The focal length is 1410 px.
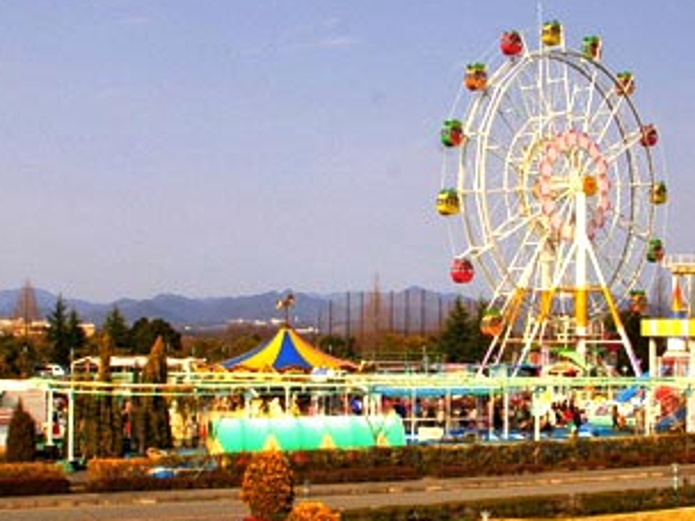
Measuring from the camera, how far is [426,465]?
39.3 meters

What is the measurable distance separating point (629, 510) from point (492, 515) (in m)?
3.09

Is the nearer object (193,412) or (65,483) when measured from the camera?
(65,483)

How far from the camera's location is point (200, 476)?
36.4m

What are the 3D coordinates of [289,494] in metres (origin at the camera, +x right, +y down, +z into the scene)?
(-0.97, 3.95, 23.80)

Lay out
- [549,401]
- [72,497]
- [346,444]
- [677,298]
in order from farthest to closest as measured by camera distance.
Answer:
1. [677,298]
2. [549,401]
3. [346,444]
4. [72,497]

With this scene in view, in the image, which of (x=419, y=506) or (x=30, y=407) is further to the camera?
(x=30, y=407)

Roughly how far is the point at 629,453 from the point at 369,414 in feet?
29.1

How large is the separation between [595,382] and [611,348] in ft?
70.4

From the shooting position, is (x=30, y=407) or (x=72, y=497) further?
(x=30, y=407)

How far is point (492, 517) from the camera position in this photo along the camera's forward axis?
28.5 m

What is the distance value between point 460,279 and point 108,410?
573 inches

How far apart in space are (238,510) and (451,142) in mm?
23198

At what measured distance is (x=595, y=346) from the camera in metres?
57.3

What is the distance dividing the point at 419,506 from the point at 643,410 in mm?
27583

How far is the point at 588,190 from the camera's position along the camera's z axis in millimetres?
55098

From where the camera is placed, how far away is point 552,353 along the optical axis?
2289 inches

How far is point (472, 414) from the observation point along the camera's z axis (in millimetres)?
54746

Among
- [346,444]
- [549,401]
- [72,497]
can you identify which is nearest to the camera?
[72,497]

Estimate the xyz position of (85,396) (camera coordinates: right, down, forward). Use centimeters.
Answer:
(-837, 438, 4588)

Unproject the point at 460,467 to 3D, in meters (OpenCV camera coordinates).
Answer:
(3.21, 5.86, 39.70)

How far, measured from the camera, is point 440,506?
92.6 feet

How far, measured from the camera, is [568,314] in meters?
56.7
